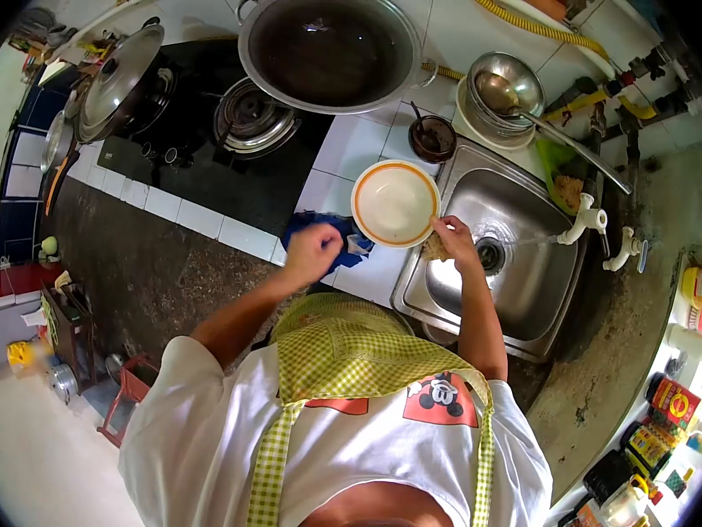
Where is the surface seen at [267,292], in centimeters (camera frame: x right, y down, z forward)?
(-12.3, 4.2, 38.7)

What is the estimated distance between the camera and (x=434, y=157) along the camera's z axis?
1.618 ft

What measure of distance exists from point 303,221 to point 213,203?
0.660ft

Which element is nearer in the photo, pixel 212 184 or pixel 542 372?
pixel 212 184

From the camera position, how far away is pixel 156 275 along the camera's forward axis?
1.41 m

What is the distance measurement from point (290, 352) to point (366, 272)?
0.36 metres

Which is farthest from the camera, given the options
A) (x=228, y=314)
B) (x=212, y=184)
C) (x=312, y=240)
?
(x=212, y=184)

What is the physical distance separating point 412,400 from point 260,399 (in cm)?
13.3

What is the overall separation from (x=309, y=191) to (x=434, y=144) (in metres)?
0.29

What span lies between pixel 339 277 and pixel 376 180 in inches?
8.82

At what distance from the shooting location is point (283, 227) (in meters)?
0.50

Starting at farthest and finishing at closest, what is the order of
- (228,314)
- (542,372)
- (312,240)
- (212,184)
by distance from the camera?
(542,372)
(212,184)
(312,240)
(228,314)

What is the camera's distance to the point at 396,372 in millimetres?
240

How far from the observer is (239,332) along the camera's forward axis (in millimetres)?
353

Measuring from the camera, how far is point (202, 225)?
142.4 centimetres

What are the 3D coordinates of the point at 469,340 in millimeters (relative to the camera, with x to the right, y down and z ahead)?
(193, 123, 393)

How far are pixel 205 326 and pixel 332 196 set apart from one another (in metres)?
0.38

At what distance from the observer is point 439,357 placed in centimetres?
25.6

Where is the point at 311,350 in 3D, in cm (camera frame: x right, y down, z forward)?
(-3.7, 8.2, 24.2)

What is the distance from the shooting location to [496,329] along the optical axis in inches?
15.43

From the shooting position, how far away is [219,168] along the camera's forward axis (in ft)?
1.60

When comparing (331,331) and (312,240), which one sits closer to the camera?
(331,331)

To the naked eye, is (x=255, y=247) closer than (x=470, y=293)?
No
